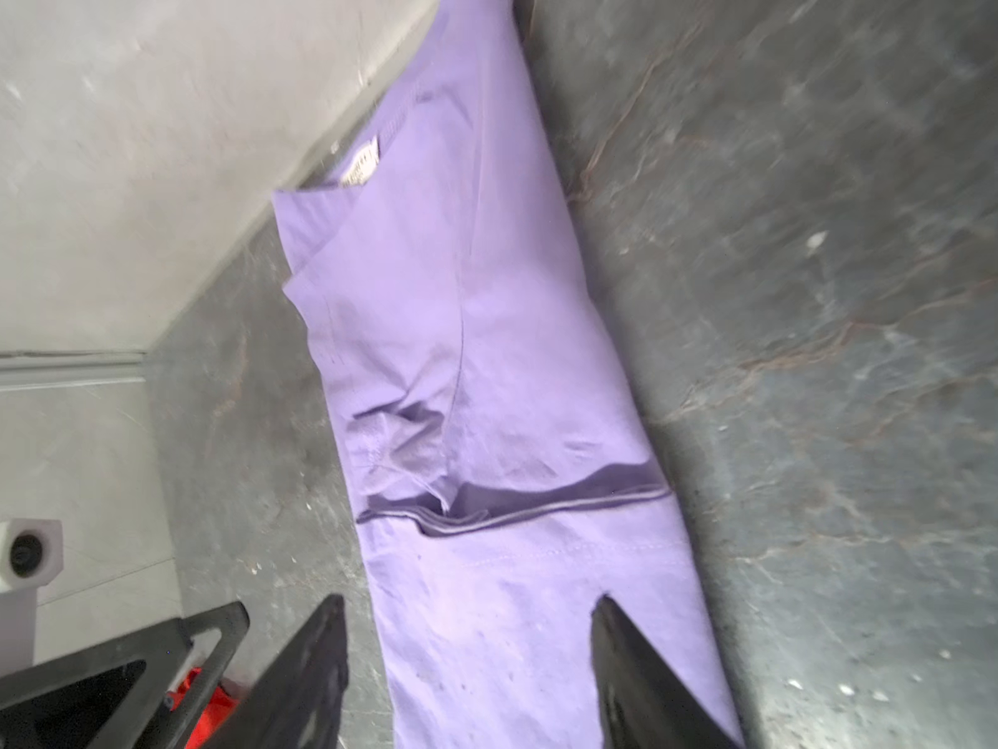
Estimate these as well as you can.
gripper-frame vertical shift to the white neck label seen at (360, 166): up by 7.9 centimeters
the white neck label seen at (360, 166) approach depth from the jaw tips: 22.4 centimeters
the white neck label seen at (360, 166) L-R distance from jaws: left by 6.3 centimeters
